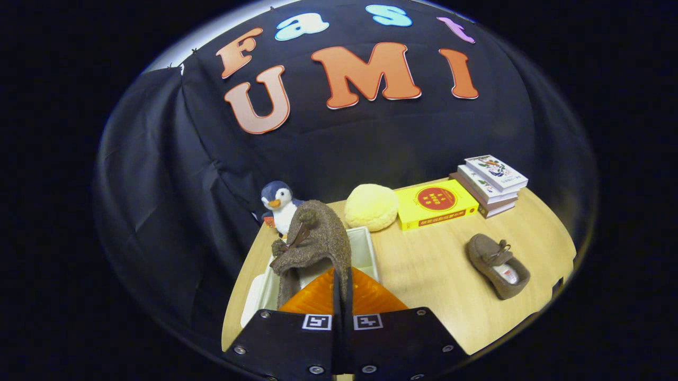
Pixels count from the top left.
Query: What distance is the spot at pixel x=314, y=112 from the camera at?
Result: 58.8 cm.
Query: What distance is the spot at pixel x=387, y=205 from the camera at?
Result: 47.1 cm.
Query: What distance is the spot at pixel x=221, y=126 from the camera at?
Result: 62.5 cm.
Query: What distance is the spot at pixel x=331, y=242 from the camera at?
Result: 14.9 cm.
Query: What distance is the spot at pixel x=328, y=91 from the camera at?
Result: 53.0 cm.
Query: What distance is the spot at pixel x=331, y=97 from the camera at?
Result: 54.5 cm.
